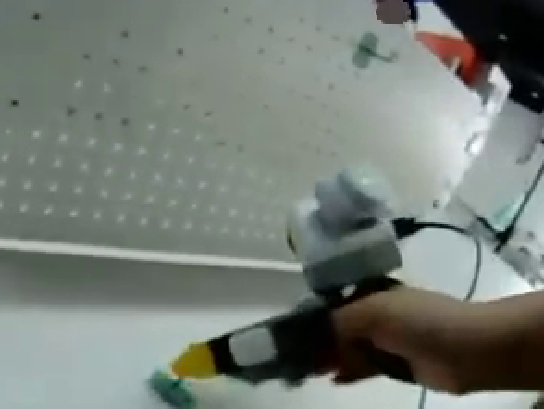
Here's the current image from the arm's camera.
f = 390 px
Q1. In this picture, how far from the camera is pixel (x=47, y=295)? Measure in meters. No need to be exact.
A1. 0.30 m

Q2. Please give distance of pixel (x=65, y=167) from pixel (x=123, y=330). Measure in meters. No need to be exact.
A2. 0.16 m

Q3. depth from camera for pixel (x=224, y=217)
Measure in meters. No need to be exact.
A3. 0.46 m

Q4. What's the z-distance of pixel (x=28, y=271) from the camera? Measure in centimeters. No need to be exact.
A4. 32 cm

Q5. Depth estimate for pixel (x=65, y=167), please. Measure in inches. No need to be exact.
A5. 13 in

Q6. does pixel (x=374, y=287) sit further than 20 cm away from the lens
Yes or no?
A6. yes

